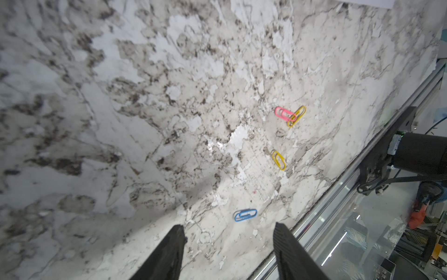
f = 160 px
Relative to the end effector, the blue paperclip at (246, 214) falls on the right.
